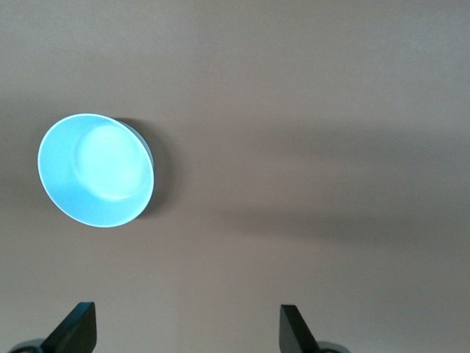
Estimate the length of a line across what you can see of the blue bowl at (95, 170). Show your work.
Real size ≈ 11.8 cm
Edge pixels: (96, 114), (96, 227)
Size in pixels = 227 − 114 = 113 px
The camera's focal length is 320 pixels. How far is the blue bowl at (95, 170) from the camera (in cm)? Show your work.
Depth = focal length × real size ÷ size in pixels = 320 × 11.8 ÷ 113 = 33.4 cm
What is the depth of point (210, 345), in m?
0.445
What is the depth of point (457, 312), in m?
0.390
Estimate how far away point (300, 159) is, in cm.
33.9
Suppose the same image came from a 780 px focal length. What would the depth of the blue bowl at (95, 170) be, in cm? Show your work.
Depth = focal length × real size ÷ size in pixels = 780 × 11.8 ÷ 113 = 81.5 cm
